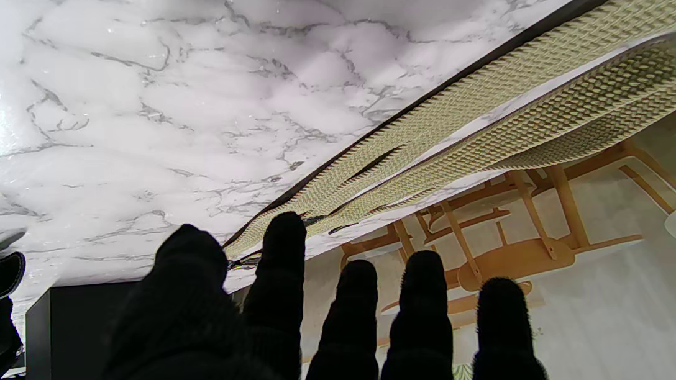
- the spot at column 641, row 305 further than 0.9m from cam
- no
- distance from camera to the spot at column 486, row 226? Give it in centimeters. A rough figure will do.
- ~59cm
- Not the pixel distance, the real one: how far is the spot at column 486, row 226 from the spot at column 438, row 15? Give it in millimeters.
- ~500mm
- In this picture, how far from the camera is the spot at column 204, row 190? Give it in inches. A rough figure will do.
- ~10in
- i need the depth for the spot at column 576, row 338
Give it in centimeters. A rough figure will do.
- ~49cm
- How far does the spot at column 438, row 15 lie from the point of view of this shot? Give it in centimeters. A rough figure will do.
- ~16cm
